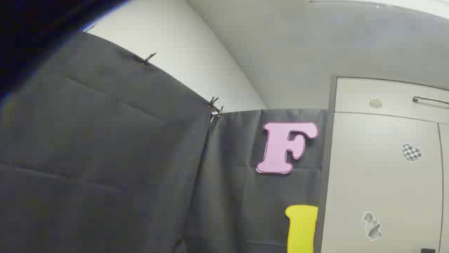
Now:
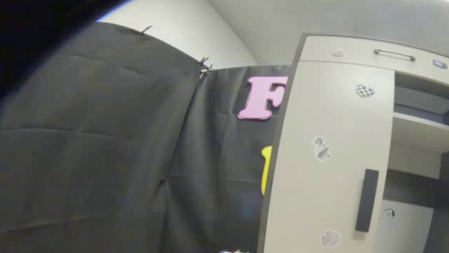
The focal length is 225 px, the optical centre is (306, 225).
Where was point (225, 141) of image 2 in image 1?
[244, 198]
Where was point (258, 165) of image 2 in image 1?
[282, 226]
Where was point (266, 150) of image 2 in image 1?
[291, 210]
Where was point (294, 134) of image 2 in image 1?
[341, 208]
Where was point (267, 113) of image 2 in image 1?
[288, 167]
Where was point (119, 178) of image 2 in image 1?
[132, 237]
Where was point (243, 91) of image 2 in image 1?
[260, 140]
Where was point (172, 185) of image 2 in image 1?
[189, 246]
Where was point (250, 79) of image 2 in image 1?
[266, 126]
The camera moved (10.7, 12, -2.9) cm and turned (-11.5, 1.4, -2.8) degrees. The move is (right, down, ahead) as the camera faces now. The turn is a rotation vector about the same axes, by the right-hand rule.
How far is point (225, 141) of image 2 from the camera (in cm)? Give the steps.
Match in image 1: (244, 198)
Lens distortion: too large to triangulate
Estimated depth ≈ 111.6 cm
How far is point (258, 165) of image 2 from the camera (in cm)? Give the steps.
Match in image 1: (282, 226)
Lens distortion: too large to triangulate
Estimated depth ≈ 112.4 cm
